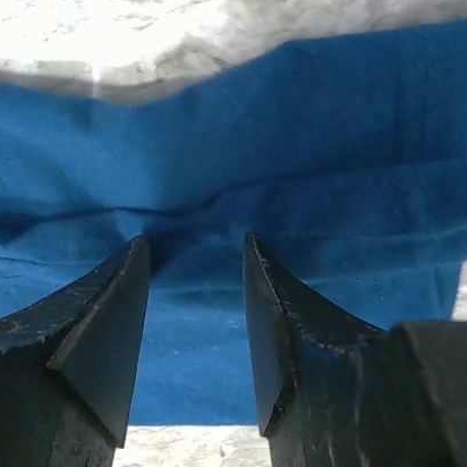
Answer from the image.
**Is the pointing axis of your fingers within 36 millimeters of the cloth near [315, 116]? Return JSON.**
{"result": false}

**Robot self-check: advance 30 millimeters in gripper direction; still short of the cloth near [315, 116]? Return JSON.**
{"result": false}

